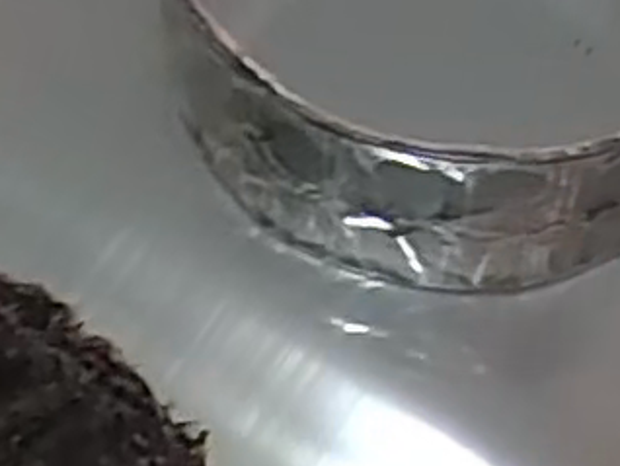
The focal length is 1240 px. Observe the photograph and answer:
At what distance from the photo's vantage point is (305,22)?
0.575 meters

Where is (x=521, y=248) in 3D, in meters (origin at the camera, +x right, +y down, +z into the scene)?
(0.067, 0.005, 0.391)

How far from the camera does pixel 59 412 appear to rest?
31.1 cm

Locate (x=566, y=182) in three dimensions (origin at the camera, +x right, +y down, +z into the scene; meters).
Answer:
(0.074, -0.015, 0.354)

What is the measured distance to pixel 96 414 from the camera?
1.020 ft

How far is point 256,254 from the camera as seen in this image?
0.437m

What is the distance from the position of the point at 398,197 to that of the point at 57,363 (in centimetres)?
10.9

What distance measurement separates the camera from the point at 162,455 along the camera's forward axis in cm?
30.8

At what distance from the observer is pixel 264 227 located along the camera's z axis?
0.423 m

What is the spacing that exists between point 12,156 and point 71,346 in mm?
277

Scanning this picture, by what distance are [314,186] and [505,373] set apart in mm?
128

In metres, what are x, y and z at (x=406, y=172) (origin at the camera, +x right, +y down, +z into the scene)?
(0.028, -0.017, 0.351)

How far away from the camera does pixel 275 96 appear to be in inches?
13.62

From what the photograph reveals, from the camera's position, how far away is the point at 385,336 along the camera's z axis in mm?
441

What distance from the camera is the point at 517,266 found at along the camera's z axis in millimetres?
402
